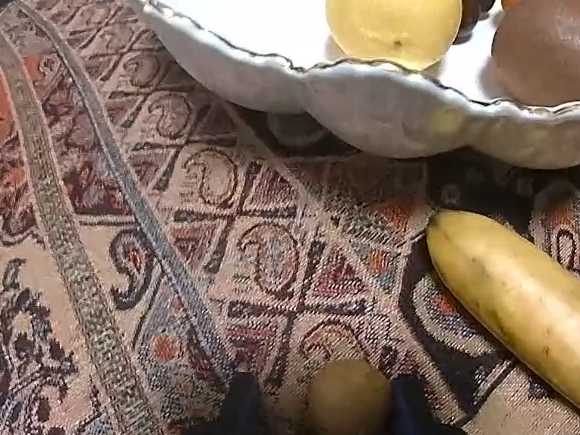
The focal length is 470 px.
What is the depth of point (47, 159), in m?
0.170
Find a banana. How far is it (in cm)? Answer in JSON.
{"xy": [550, 323], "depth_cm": 11.3}
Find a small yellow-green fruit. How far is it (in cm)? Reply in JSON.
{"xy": [349, 406], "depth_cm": 11.1}
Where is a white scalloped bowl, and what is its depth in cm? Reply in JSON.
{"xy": [406, 125], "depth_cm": 11.3}
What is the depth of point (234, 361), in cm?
13.1
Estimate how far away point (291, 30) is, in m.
0.198
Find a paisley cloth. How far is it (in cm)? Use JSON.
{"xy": [26, 247], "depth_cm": 14.9}
